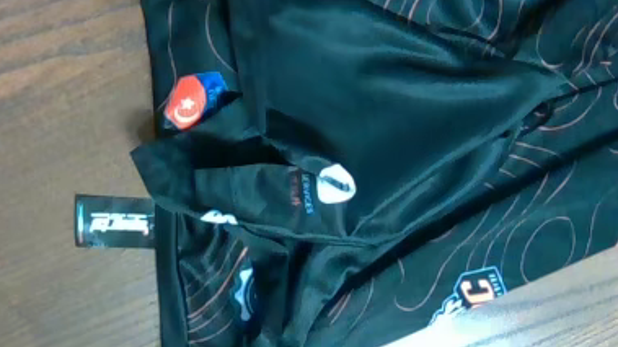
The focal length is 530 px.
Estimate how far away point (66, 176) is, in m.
0.31
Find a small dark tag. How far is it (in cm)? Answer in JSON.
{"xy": [111, 219], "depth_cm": 31.3}
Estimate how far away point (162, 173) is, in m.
0.29
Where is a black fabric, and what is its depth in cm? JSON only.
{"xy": [543, 70], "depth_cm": 30.0}
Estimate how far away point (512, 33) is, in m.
0.32
